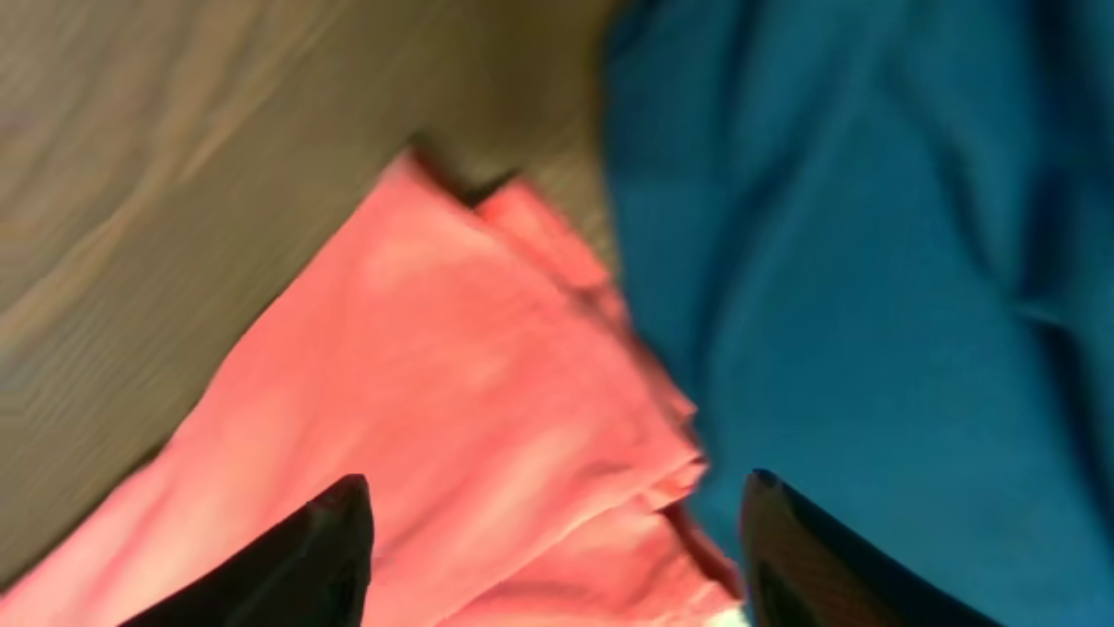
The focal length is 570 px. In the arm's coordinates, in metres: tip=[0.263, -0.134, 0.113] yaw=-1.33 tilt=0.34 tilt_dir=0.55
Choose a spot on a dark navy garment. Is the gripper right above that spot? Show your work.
Dark navy garment: at (860, 141)
Where the gripper would land: (589, 368)
Error right in the image ≈ 0.094 m
Error up in the image ≈ 0.083 m
Image right, in the arm's axes = (cos(yaw), sin(yaw)) = (cos(-1.33), sin(-1.33)) = (0.238, -0.971)
Image up, in the arm's axes = (-sin(yaw), cos(yaw)) = (0.971, 0.238)
Move = error right × image right + error up × image up = 0.094 × (0.238, -0.971) + 0.083 × (0.971, 0.238) = (0.103, -0.072) m
Target = tip + move = (0.263, -0.134) + (0.103, -0.072) = (0.366, -0.206) m
Length of the move = √(0.103² + (-0.072)²) = 0.126 m
Lined up (within 0.02 m)? 0.126 ≥ 0.02, so no
